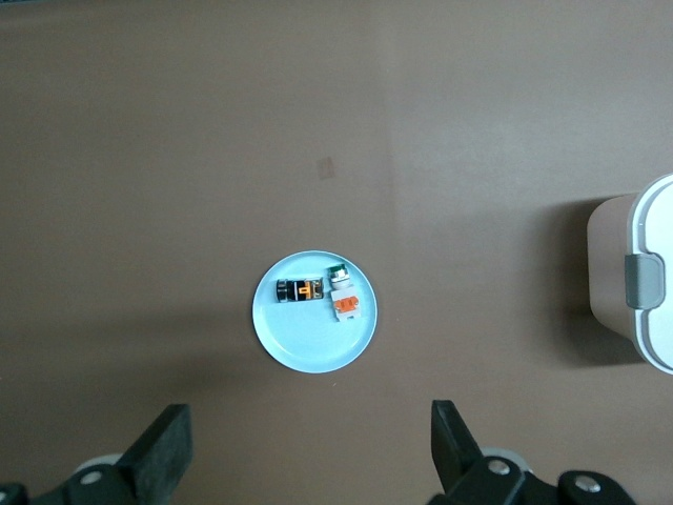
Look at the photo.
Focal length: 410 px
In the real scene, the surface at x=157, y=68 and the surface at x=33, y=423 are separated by 58.1 centimetres, point to point.
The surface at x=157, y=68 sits 59.4 centimetres from the camera.
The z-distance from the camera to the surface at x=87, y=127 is 60.1 centimetres.
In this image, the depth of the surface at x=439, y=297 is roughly 61.8 centimetres.
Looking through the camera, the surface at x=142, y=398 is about 63.2 centimetres away.
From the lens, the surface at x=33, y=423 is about 63.6 centimetres away.
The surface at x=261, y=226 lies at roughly 61.1 centimetres from the camera.
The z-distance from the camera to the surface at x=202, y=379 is 62.9 centimetres.
